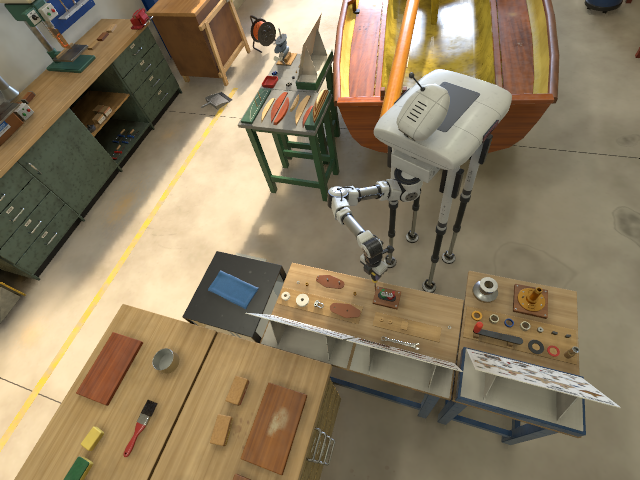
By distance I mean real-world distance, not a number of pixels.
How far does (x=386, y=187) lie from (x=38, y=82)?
351.6cm

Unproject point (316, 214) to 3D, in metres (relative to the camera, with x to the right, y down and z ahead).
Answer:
(-0.030, -0.217, 3.141)

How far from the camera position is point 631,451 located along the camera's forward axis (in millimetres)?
1970

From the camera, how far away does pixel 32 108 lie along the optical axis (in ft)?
10.252

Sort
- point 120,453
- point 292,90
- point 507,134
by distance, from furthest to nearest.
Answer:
point 292,90
point 507,134
point 120,453

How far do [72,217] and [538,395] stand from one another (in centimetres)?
374.2

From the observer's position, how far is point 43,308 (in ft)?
9.957

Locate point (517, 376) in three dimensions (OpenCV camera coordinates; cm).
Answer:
(67.0, 46.3, 125.0)

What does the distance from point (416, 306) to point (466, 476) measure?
1083mm

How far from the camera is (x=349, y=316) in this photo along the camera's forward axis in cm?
172.8

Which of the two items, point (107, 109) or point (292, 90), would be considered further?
point (107, 109)

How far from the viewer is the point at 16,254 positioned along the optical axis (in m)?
2.961

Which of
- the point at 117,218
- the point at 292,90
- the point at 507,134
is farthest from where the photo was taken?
the point at 117,218

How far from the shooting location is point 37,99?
3.192m

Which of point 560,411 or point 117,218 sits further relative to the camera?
point 117,218

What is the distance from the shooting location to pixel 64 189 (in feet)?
10.635

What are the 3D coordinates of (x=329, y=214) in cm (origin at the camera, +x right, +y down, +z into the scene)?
(8.0, -21.6, 312.1)

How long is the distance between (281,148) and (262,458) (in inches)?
97.82

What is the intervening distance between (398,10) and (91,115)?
337.1 centimetres

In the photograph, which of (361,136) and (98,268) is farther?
(98,268)

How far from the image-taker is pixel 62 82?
328.7 centimetres

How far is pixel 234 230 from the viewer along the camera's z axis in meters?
3.179

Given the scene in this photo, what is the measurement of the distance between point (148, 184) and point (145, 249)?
792 millimetres
